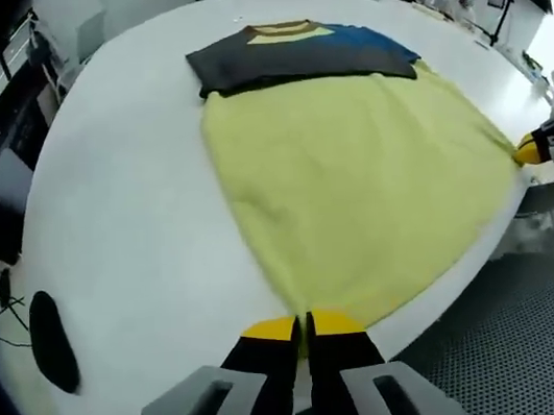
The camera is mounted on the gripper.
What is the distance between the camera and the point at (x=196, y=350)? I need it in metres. The camera is 0.112 m from the point at (x=196, y=350).
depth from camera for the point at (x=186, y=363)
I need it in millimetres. Looks like 107 mm.
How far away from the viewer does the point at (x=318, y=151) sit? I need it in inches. About 6.6 in.
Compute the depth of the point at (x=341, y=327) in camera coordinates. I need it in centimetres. That's 8.5 cm.
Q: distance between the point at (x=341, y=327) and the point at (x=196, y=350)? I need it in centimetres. About 9.2 cm.
